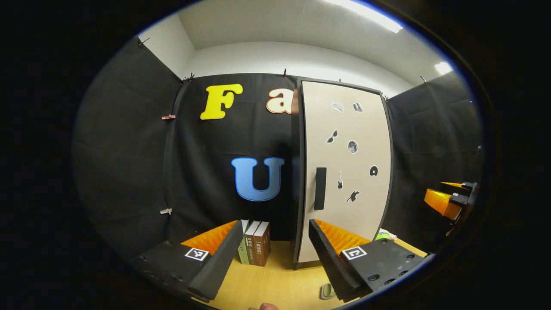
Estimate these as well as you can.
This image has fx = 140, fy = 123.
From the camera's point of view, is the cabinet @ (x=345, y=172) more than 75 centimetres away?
nope
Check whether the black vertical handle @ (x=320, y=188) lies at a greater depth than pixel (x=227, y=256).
yep
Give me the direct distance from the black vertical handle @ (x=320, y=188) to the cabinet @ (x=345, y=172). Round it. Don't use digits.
eleven centimetres
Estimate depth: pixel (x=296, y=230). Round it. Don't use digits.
forty-four centimetres
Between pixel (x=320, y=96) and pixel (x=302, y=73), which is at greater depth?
pixel (x=302, y=73)
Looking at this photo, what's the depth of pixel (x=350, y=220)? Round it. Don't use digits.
forty centimetres
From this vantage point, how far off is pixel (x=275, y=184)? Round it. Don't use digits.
eighty-five centimetres
